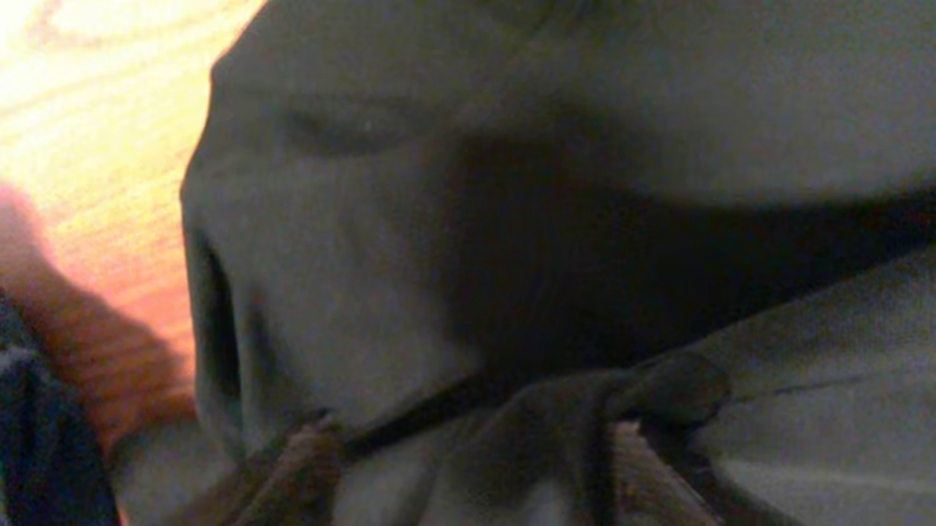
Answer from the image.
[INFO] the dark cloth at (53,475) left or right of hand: Left.
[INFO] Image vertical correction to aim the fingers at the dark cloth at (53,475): Down.
